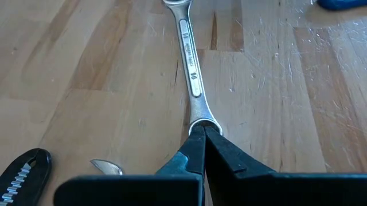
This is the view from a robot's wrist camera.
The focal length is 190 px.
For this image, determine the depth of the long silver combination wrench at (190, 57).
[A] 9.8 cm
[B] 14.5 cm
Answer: [B]
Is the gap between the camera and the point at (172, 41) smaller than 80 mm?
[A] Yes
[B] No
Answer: [B]
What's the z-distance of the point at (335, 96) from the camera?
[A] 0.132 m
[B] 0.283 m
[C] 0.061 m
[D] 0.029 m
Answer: [A]
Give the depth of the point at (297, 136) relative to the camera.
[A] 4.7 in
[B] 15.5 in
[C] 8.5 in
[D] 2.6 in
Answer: [A]
